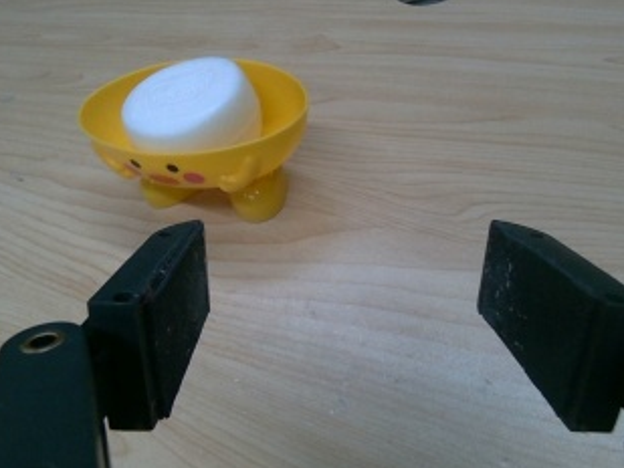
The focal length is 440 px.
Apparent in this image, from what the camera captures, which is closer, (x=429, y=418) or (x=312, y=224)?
(x=429, y=418)

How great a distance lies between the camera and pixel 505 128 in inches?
9.68

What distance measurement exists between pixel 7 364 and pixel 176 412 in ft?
0.429

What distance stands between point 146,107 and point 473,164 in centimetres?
16.7

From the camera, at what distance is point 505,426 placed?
0.507ft

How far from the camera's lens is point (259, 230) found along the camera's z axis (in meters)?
0.230

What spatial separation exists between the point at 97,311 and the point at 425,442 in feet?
0.429

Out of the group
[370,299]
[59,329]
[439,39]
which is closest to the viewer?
[59,329]

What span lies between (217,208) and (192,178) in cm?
4.4

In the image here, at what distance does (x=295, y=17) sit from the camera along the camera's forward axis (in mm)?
371

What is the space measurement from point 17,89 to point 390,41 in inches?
12.67

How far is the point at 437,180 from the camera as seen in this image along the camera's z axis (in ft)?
0.755

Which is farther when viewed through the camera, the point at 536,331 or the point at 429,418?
the point at 429,418

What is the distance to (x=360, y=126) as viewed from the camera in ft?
0.881

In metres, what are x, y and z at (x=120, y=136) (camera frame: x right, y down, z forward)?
(-0.103, -0.053, 0.234)

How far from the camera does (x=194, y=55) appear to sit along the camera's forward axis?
0.361 meters

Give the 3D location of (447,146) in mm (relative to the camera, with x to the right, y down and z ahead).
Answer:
(75, -49, 245)

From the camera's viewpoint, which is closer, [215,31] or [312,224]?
[312,224]

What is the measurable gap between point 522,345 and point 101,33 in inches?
18.39

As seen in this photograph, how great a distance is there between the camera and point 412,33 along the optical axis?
12.76 inches

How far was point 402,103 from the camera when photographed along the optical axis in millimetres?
274

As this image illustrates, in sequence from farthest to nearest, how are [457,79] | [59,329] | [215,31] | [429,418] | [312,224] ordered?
[215,31] → [457,79] → [312,224] → [429,418] → [59,329]

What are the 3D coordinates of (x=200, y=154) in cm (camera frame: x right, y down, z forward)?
(-4.8, -3.4, 18.8)
